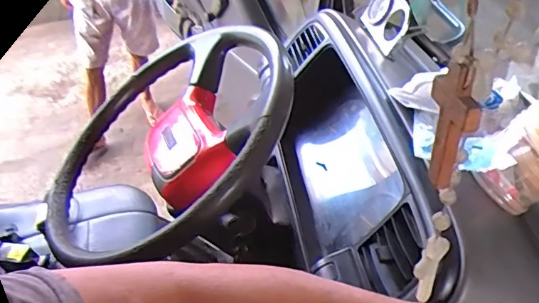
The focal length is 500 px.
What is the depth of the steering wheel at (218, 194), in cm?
69.1
